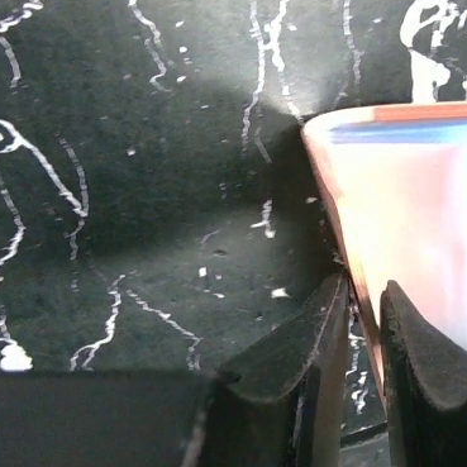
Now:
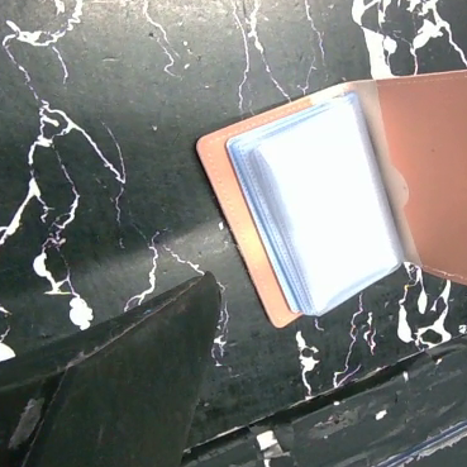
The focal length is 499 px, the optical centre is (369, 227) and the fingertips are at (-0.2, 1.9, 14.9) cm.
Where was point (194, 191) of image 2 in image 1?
[173, 231]
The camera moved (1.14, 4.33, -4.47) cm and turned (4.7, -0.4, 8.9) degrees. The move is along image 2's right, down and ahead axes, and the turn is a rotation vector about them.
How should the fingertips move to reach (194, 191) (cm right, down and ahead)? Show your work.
In image 1: (173, 231)
Lens distortion: small
With the camera's turn undone = (173, 231) rotated by (-4.7, 0.4, -8.9) degrees = (182, 302)
Shift in y = 302 - 191 = 111 px
Pixels from centre = 302 - 227 = 75 px
Depth = (focal length · move down - pixels from centre · move ahead) / shift = (499 · 4.33 - 75 · (-4.47)) / 111 = (2160.67 - (-335.25)) / 111 = 2495.92 / 111 = 22.5 cm
Right of the camera = (x - centre x) · depth / focal length = (194 - 369) · 22.5 / 499 = -7.9 cm
Down from the camera = (y - centre y) · depth / focal length = (191 - 227) · 22.5 / 499 = -1.6 cm
From the fingertips = (right, down, depth) - fingertips = (-7.9, -1.6, 22.5) - (-0.2, 1.9, 14.9) = (-7.7, -3.5, 7.6) cm
Between the fingers? no
